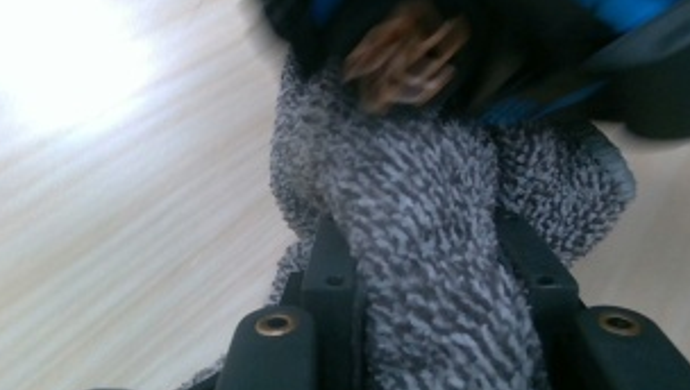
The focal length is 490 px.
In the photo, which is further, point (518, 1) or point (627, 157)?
point (627, 157)

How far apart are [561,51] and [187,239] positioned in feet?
0.469

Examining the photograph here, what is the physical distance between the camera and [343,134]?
85 millimetres

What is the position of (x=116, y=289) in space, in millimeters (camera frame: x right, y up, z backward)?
(-75, -31, -166)

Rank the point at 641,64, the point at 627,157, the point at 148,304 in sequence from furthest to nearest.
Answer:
1. the point at 627,157
2. the point at 148,304
3. the point at 641,64

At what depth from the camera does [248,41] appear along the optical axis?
24.8cm

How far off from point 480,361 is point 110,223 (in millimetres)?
158

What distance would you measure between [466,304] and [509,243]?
0.019 metres

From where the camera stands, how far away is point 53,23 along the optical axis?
0.807ft

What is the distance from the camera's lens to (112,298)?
6.45 inches

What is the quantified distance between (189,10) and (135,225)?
13.3 centimetres

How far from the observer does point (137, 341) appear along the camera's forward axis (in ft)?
0.510

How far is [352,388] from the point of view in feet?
0.236

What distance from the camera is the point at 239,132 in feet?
0.694

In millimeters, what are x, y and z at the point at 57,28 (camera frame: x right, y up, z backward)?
(-136, 79, -244)

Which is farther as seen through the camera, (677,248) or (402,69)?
(677,248)

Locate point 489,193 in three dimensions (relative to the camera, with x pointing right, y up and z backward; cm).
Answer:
(2.5, 0.0, -8.4)

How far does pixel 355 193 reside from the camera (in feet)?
0.255

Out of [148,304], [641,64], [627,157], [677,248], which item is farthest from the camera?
[627,157]

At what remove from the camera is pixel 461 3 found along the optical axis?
7.0cm

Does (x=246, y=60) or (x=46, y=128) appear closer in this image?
(x=46, y=128)

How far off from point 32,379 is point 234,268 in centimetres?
6.6

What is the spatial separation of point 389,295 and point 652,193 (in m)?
0.187
